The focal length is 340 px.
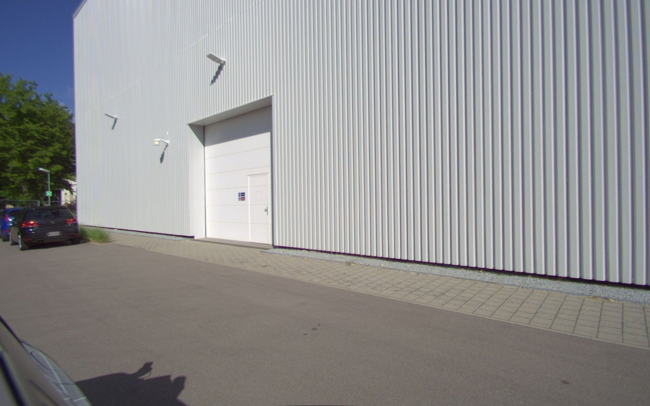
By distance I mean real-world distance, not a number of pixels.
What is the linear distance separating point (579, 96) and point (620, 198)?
5.11ft

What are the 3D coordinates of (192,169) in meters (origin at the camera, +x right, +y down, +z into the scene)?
(-4.96, -1.23, 13.12)

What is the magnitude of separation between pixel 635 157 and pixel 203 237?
1268 centimetres

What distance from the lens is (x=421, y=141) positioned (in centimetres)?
672

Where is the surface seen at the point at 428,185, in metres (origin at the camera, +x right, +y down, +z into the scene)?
(2.13, -0.32, 6.62)

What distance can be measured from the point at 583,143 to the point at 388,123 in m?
3.37

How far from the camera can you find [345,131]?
7.94 metres

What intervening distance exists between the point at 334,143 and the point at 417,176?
2311 mm

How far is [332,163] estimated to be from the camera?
821 cm

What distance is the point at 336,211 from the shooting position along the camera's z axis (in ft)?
26.6

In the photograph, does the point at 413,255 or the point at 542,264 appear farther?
the point at 413,255

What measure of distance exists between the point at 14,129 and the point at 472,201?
42613 mm

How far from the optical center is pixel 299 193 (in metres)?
8.99

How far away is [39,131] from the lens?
33410mm

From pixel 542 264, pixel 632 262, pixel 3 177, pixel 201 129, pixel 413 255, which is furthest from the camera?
pixel 3 177

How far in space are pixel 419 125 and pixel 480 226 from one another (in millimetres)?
2210

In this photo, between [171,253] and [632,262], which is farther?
[171,253]

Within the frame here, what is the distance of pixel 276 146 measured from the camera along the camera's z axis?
9.59 meters

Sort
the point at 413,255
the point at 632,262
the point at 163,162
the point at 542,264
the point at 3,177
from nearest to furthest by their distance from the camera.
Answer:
the point at 632,262, the point at 542,264, the point at 413,255, the point at 163,162, the point at 3,177

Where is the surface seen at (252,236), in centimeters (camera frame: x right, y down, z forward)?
(-230, 114, 1143)

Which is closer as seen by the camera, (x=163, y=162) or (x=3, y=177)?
(x=163, y=162)

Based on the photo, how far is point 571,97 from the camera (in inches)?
199

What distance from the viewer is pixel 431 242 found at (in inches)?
260
